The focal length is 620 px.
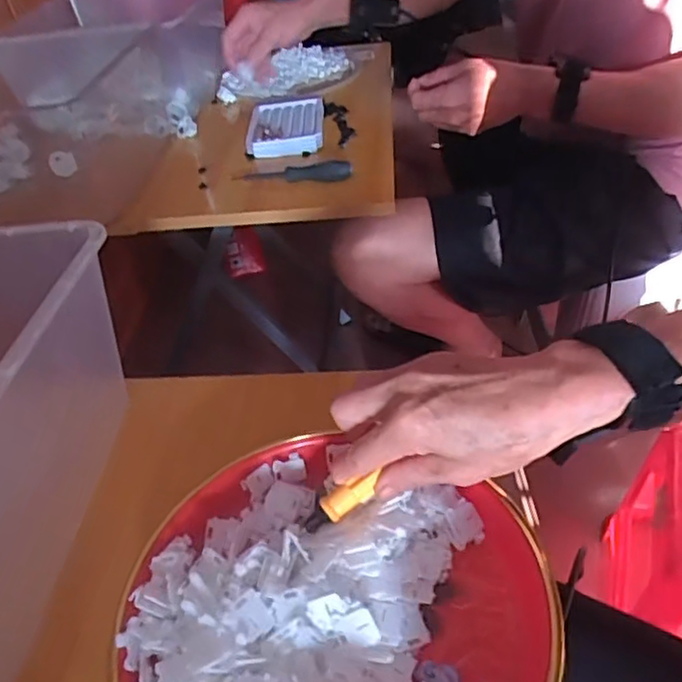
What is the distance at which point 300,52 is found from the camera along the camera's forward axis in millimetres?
956

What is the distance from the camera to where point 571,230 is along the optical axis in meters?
0.722

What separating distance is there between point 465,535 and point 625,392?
0.400 ft

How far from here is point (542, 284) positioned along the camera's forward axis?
788 millimetres

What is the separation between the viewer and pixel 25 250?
0.431 metres

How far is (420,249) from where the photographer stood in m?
0.721

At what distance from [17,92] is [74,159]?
174 mm

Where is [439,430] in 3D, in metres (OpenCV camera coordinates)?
(0.049, 0.044, 0.306)

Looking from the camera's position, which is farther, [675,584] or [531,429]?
[675,584]

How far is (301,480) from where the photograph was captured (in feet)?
1.318

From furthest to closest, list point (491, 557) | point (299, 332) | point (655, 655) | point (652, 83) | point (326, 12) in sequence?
1. point (299, 332)
2. point (326, 12)
3. point (652, 83)
4. point (655, 655)
5. point (491, 557)

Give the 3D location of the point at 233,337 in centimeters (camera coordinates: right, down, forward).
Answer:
(-22.0, -0.7, 126.5)

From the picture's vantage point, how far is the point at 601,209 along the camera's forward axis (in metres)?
0.709

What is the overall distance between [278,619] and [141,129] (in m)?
0.748

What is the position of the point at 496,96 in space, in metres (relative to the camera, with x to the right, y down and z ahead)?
(0.174, -0.272, 0.692)

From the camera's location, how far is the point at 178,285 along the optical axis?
123.8cm

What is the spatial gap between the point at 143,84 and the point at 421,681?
84.0cm

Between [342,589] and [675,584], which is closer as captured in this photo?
[342,589]

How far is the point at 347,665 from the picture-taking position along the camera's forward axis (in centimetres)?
30.3

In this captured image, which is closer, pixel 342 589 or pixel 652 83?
pixel 342 589

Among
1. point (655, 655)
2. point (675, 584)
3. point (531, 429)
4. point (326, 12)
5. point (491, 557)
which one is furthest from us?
point (326, 12)

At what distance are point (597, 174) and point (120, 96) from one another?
2.136 feet

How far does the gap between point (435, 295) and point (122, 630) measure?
0.587 meters
